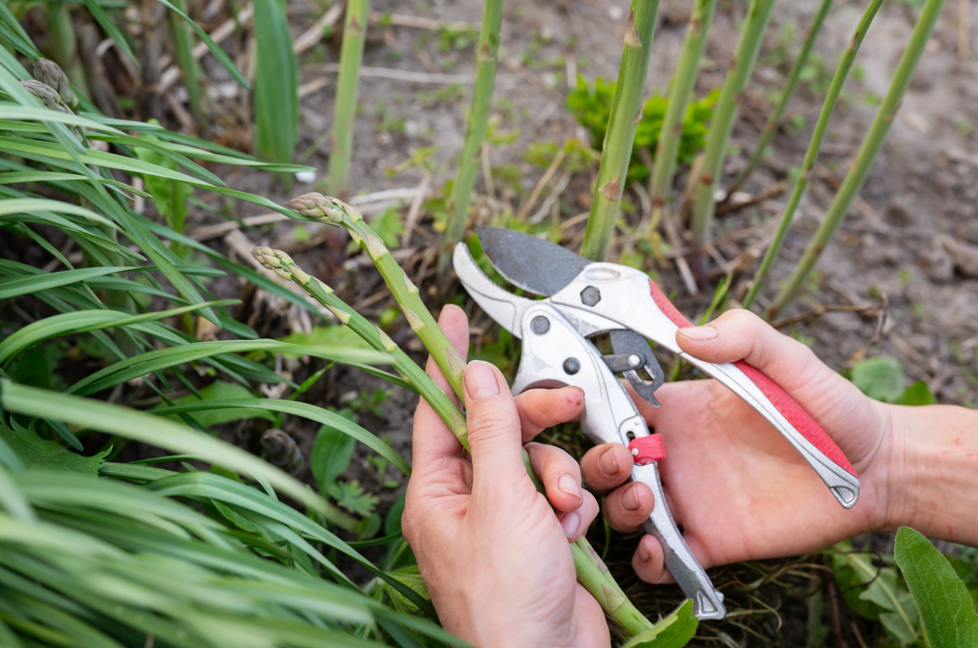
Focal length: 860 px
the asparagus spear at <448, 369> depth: 319 millimetres
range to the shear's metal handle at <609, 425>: 345 millimetres
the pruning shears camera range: 343 millimetres
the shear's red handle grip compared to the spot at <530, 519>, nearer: the spot at <530, 519>
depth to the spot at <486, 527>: 282 millimetres
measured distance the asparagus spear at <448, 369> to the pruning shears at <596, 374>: 63 millimetres
